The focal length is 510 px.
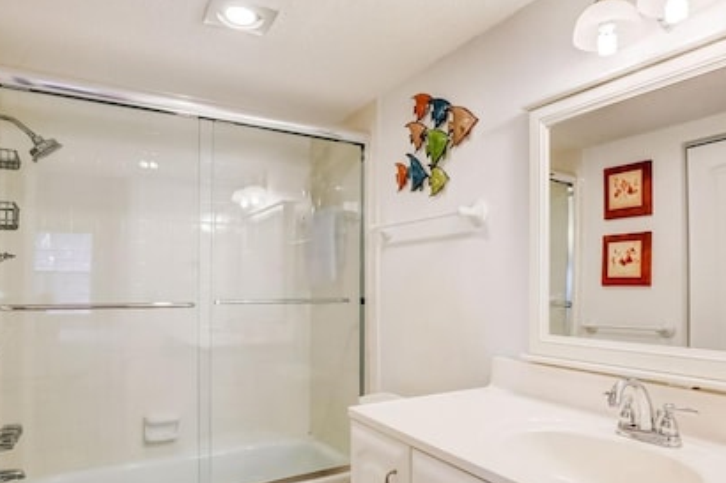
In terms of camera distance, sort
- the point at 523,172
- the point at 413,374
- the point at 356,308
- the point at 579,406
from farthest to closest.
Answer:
the point at 356,308 > the point at 413,374 > the point at 523,172 > the point at 579,406

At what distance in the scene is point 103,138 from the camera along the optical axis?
268 centimetres

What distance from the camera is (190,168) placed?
2834 mm

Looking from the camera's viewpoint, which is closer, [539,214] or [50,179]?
[539,214]

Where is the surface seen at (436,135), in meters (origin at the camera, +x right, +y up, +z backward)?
(0.32, 0.45, -2.20)

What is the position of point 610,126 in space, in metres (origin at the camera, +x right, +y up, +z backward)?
(0.74, 0.34, -1.49)

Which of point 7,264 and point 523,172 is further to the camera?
point 7,264

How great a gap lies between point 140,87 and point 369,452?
6.91ft

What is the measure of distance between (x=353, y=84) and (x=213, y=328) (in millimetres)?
1467

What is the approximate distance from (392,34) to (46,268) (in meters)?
1.93

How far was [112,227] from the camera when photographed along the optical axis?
2747 millimetres

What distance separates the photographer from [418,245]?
2308 mm

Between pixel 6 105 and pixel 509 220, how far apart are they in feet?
6.82

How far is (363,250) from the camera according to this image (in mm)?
2723

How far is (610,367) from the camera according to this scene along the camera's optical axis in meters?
1.40

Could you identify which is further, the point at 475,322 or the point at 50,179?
the point at 50,179

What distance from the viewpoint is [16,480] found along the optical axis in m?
2.28

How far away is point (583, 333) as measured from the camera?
4.97 ft

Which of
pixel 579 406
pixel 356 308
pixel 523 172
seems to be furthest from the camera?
pixel 356 308

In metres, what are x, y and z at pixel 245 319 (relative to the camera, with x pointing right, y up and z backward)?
(-0.64, -0.44, -2.88)

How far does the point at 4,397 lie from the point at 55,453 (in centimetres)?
41

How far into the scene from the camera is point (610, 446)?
1.18 m

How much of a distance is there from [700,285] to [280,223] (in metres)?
2.26
